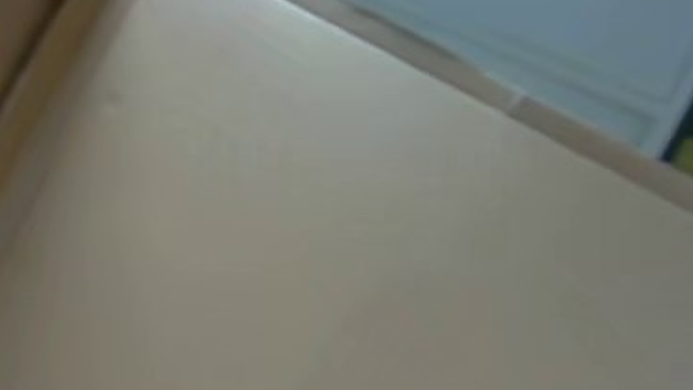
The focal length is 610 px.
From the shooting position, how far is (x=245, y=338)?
2.333ft

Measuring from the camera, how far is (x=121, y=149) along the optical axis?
30.15 inches

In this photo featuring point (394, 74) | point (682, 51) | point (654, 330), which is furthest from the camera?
point (682, 51)

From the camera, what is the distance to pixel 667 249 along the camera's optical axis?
2.219 ft

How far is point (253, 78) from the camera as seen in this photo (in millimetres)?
759

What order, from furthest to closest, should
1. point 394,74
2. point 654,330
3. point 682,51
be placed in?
point 682,51 → point 394,74 → point 654,330

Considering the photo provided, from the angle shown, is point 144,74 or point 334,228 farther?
point 144,74

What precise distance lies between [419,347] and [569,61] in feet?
7.174

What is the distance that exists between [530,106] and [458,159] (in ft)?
0.329

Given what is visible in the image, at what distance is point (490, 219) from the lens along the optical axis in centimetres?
70.1

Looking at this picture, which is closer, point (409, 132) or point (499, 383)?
point (499, 383)

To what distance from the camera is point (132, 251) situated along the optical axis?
0.743m

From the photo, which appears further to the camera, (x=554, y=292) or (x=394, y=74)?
(x=394, y=74)

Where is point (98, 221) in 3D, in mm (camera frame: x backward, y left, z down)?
(-755, 314, 34)

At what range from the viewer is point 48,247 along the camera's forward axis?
75.8 centimetres

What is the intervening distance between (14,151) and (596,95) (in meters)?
2.336

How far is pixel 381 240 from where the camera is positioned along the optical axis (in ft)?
2.333

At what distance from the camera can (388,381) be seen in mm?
685

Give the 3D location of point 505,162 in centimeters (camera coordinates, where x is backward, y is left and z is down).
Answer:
(-71.0, -17.9, -3.5)

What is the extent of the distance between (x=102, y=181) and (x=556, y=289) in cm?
56.0

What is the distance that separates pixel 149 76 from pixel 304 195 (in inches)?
10.04

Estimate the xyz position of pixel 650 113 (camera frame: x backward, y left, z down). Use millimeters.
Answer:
(-2538, -1211, -319)

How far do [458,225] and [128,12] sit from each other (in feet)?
1.638
